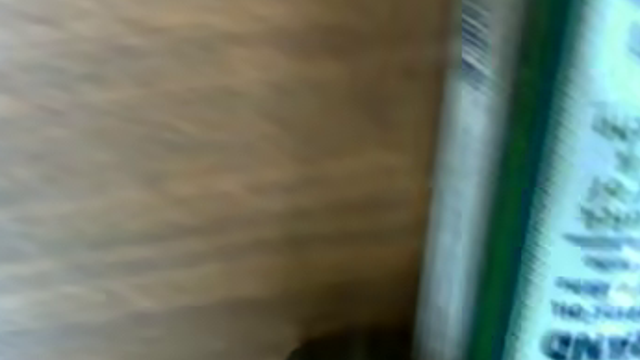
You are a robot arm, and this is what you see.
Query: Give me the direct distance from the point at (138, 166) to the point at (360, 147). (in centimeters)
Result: 3.1
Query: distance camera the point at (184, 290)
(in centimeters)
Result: 9.1
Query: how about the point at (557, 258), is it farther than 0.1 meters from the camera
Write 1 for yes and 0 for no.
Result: 0
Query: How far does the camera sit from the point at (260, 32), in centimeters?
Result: 7.8
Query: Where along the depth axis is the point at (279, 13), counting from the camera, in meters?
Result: 0.077
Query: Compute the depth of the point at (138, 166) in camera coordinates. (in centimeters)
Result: 8.3
